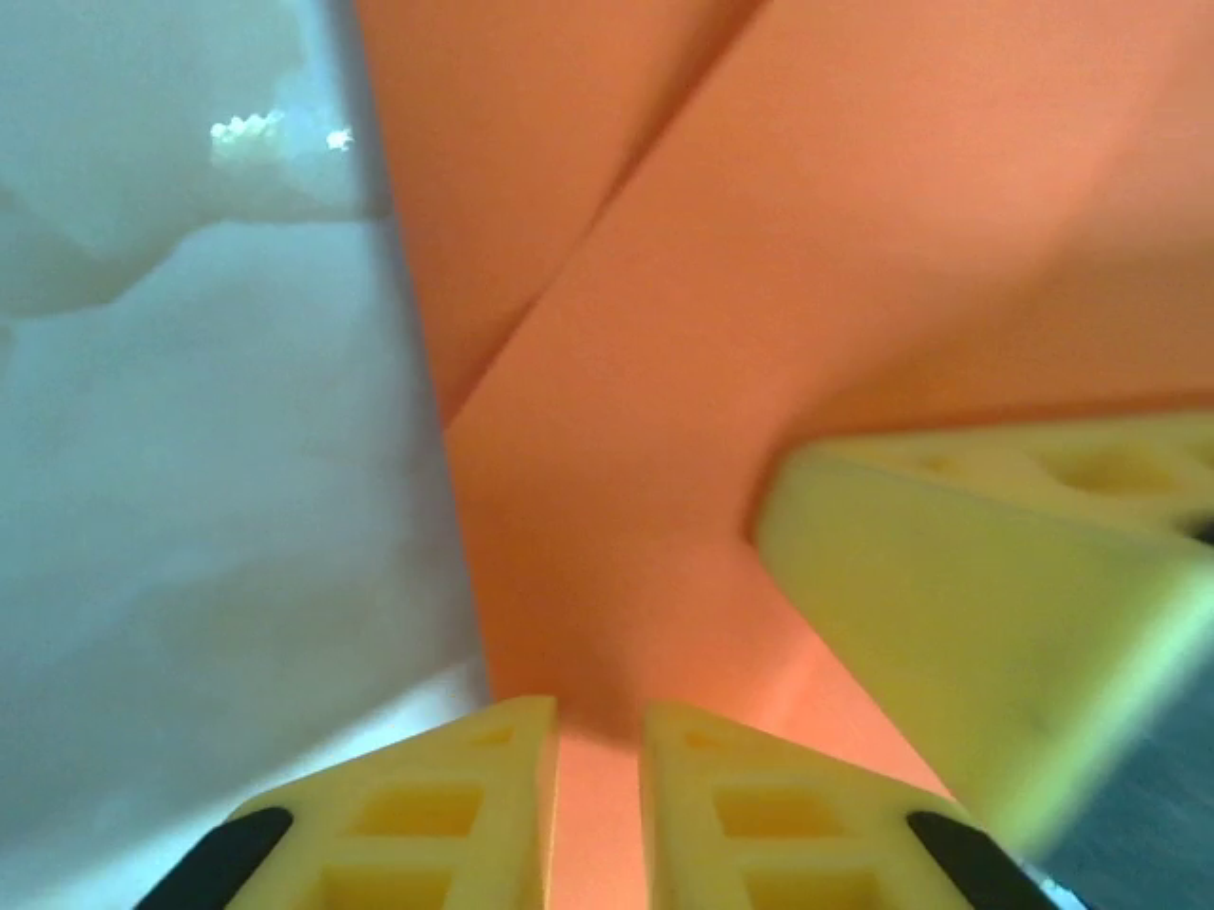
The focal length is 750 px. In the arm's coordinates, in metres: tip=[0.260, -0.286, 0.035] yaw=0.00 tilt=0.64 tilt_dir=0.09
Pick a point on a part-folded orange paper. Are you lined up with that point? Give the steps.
Part-folded orange paper: pixel (714, 232)
Where the gripper would land if lowered vertically: (573, 706)
Error right in the picture ≈ 0.014 m
Error up in the picture ≈ 0.059 m
Picture right, in the arm's axes = (cos(yaw), sin(yaw)) = (cos(0.00), sin(0.00)) = (1.000, 0.000)
Picture up, in the arm's axes = (-sin(yaw), cos(yaw)) = (0.000, 1.000)
Move = error right × picture right + error up × picture up = 0.014 × (1.000, 0.000) + 0.059 × (0.000, 1.000) = (0.014, 0.059) m
New position = tip + move = (0.260, -0.286) + (0.014, 0.059) = (0.274, -0.227) m
Length of the move = √(0.014² + 0.059²) = 0.061 m
Lined up (within 0.02 m)? 0.061 ≥ 0.02, so no
